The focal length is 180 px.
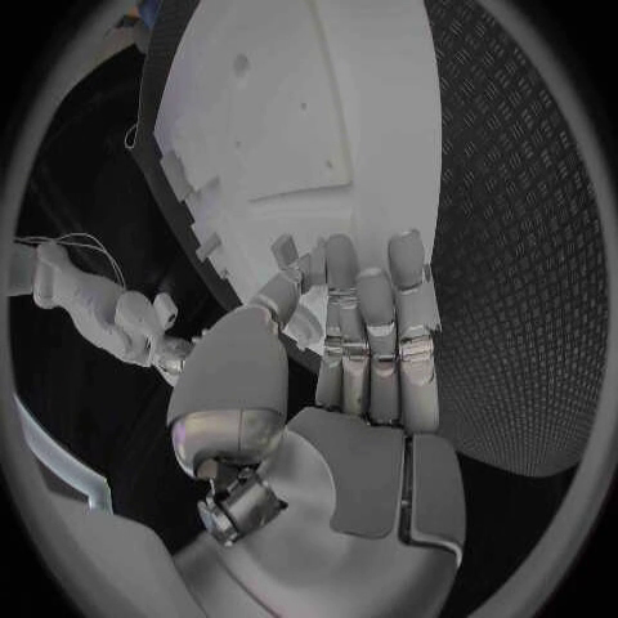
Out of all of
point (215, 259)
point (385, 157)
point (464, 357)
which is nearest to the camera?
point (385, 157)

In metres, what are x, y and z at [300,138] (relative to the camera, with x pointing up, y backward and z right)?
(0.080, -0.085, -0.006)

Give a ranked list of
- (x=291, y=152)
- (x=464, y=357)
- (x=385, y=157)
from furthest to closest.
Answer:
(x=464, y=357) > (x=291, y=152) > (x=385, y=157)

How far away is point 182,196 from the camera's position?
184 millimetres

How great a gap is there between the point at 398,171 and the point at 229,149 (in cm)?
13.9

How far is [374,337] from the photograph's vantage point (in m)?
0.083

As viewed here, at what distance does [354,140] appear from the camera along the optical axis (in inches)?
3.04

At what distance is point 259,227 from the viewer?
166 millimetres

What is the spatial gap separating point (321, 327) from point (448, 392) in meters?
0.176

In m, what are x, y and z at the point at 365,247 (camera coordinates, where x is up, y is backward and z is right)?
(0.034, -0.119, 0.038)

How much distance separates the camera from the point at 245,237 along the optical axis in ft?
0.658

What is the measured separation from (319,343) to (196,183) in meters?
0.252

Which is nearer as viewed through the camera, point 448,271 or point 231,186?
point 448,271

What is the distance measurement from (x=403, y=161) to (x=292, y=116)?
6.5 cm

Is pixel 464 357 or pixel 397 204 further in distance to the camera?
pixel 464 357

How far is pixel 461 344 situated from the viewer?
11.5 cm

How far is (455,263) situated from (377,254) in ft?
0.174

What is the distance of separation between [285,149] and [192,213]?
0.272m

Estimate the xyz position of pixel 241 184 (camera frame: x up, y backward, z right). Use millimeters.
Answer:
(91, -139, -65)

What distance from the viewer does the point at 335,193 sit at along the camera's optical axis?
10.6 cm

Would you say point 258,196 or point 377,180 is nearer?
point 377,180

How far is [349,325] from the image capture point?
9.4cm

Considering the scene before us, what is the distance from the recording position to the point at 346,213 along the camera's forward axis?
0.104m
